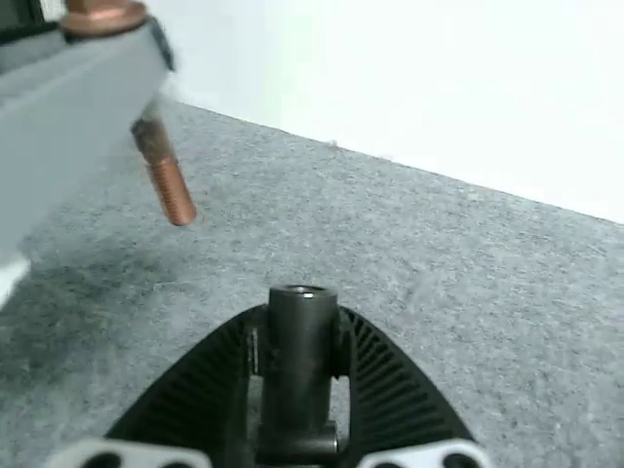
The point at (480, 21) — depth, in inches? 14.1 inches
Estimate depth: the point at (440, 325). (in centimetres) 26.0 centimetres
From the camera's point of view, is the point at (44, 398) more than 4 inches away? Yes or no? yes
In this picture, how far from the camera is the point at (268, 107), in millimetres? 492 millimetres
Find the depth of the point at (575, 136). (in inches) 14.4 inches
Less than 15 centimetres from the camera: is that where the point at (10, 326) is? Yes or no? no
